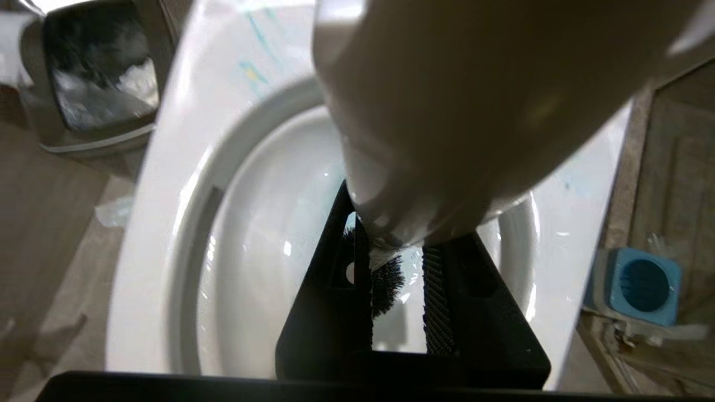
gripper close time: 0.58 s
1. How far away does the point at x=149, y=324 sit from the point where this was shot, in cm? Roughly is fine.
26 cm
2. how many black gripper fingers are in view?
There are two black gripper fingers.
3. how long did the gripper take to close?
The gripper took 0.58 s to close.
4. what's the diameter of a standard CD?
A standard CD is 12 cm across.
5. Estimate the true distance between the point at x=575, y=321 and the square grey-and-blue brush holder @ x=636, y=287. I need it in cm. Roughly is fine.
37 cm
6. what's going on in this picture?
A black gripper is holding a pale, blurry object with dark bristles near it over a glossy white bowl, with a grey bin on the left and a blue square item on the right.
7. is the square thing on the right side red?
No, it's not red.
